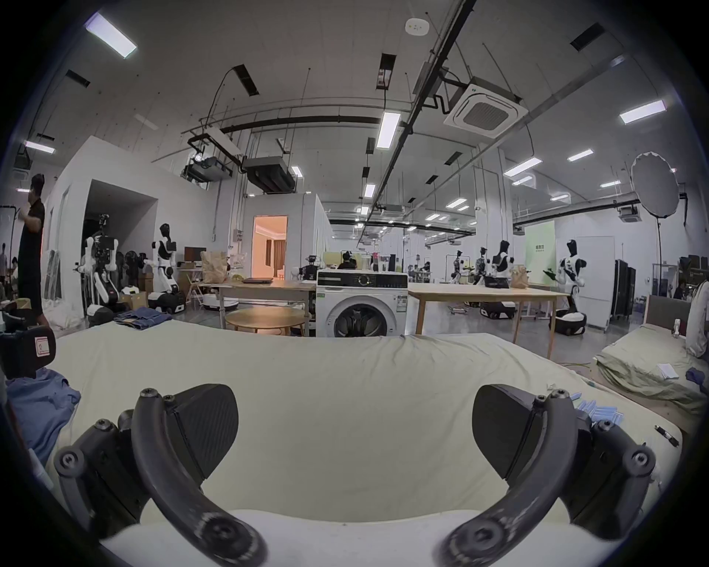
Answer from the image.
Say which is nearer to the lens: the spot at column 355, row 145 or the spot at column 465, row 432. The spot at column 465, row 432
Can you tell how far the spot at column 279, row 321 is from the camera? 5.2 feet
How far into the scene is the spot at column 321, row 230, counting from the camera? 24.4 feet
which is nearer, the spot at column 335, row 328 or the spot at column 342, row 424 The spot at column 342, row 424
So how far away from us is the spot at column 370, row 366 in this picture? 2.0 feet
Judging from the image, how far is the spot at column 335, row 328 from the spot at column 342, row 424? 3.3 feet
